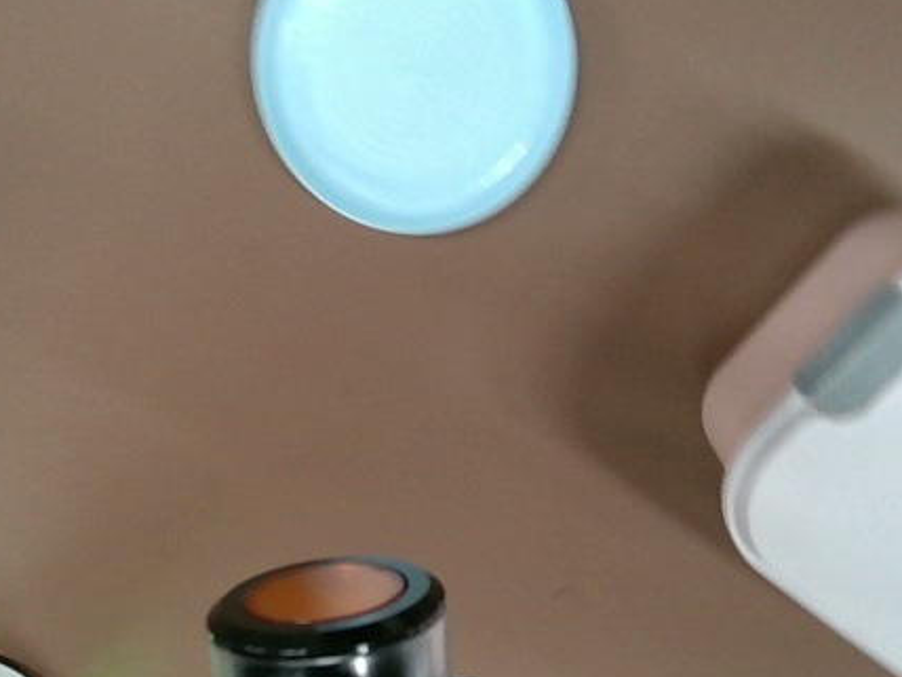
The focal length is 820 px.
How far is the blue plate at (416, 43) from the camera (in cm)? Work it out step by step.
True span ≈ 19.0 cm
Edges: (253, 78), (576, 78)
Span in pixels = 576 - 253 = 323 px
Distance from the camera = focal length · true span / span in pixels = 820 · 19.0 / 323 = 48.2 cm
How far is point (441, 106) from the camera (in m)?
0.496
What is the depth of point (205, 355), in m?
0.567
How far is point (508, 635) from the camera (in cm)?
65.8
